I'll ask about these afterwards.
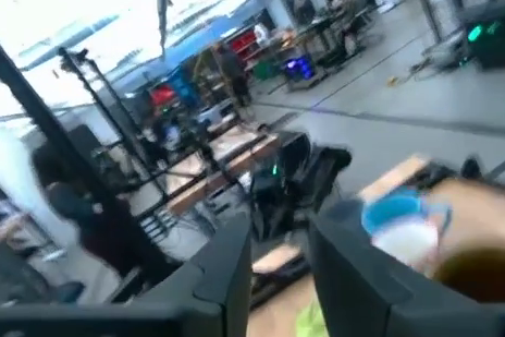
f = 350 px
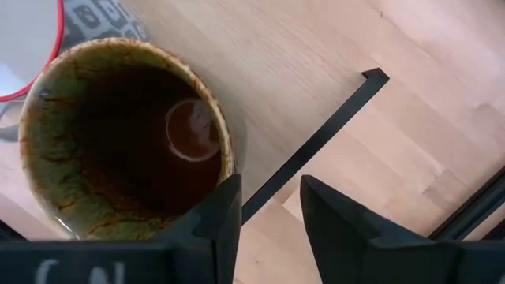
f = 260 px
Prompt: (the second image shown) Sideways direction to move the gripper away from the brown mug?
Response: right

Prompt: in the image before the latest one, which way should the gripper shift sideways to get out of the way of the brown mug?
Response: left

